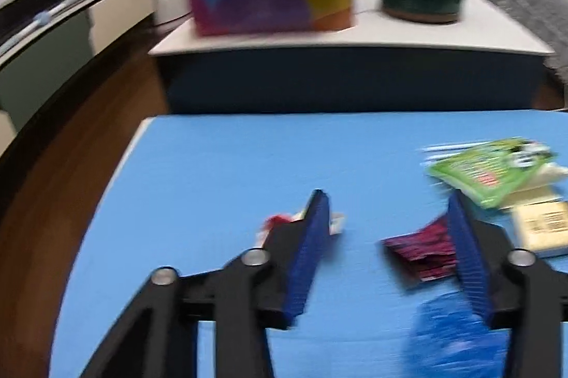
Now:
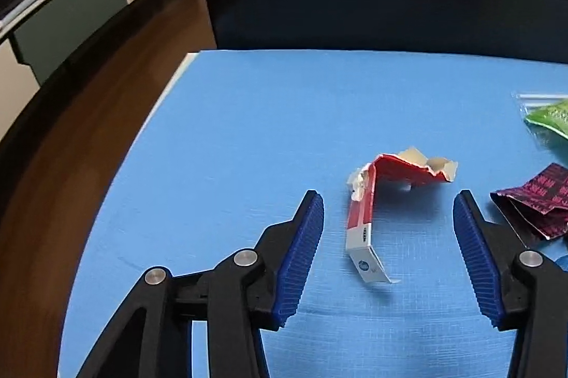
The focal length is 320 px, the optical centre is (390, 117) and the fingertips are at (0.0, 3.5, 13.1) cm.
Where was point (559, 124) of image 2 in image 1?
[457, 174]
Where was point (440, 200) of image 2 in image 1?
[338, 248]
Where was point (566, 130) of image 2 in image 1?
[464, 179]
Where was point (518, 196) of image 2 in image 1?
[404, 243]
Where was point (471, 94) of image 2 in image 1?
[380, 151]
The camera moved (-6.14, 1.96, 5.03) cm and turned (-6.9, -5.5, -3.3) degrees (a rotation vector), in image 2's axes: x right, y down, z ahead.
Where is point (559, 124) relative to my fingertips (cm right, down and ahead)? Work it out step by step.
Same point in image 1: (457, 174)
Lens distortion: too large to triangulate
Depth ≈ 27.6 cm
Right of the camera ≈ 16.3 cm
Down from the camera ≈ 0.7 cm
Offset = (right, down, depth) − fingertips = (16.3, 0.7, 27.6) − (0.0, 3.5, 13.1) = (16.3, -2.8, 14.5) cm
Would closing now pinch that exact spot? no
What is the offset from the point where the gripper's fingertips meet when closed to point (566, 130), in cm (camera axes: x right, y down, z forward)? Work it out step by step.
Same point in image 1: (464, 179)
Lens distortion: too large to triangulate
Depth ≈ 26.6 cm
Right of the camera ≈ 16.4 cm
Down from the camera ≈ 1.2 cm
Offset = (right, down, depth) − fingertips = (16.4, 1.2, 26.6) − (0.0, 3.5, 13.1) = (16.4, -2.3, 13.5) cm
Would closing now pinch that exact spot? no
